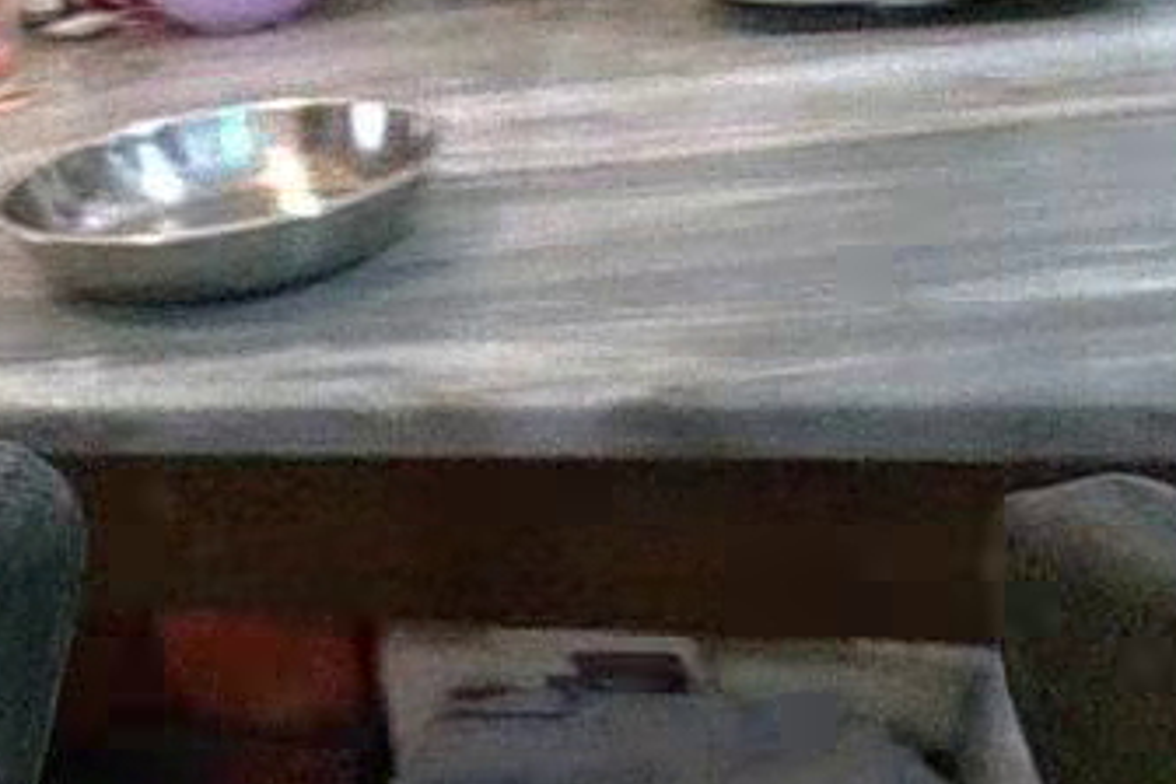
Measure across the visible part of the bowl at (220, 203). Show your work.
Actual span ~ 13.0 cm
Edge pixels: (16, 237), (427, 169)
Apparent span = sqrt((427 - 16)**2 + (237 - 169)**2) = 417 px
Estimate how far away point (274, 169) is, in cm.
51.3
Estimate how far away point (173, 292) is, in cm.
43.5
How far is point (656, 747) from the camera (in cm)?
88.3
